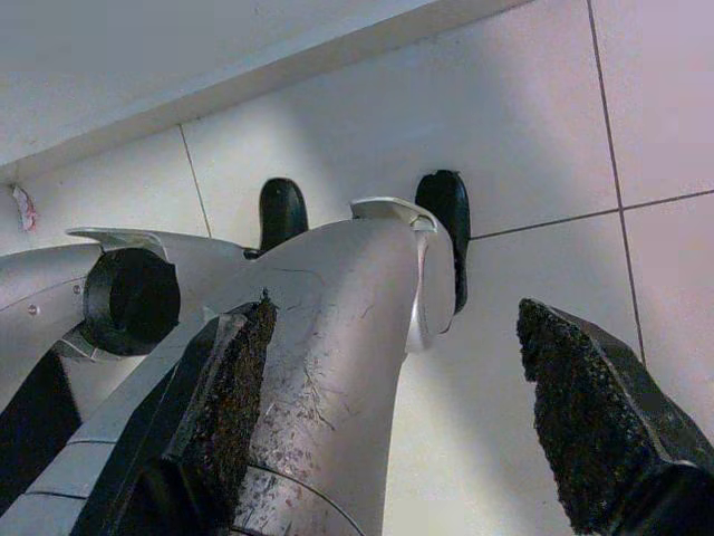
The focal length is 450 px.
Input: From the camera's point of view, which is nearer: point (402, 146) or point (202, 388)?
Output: That would be point (202, 388).
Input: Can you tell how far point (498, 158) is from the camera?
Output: It's about 23.1 in away.
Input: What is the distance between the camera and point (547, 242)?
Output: Estimated at 24.4 in.
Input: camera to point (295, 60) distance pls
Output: Maybe 22.6 in.
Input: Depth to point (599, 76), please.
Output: Point (599, 76) sits about 21.8 in away.
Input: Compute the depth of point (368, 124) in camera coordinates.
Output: Close to 24.3 in.
